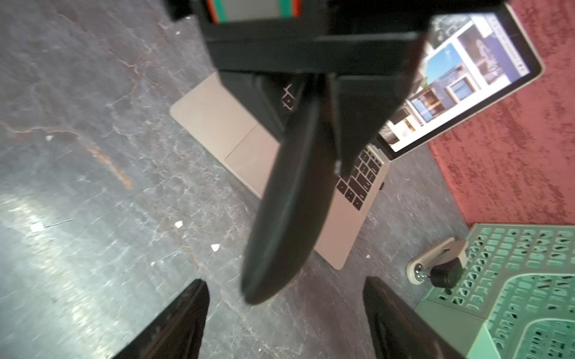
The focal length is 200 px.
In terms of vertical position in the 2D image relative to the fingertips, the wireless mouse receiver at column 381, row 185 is further up.
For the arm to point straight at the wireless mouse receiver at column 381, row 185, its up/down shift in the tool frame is 3.5 inches down.
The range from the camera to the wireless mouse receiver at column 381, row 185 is 14.3 inches.
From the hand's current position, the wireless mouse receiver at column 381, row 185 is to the right.
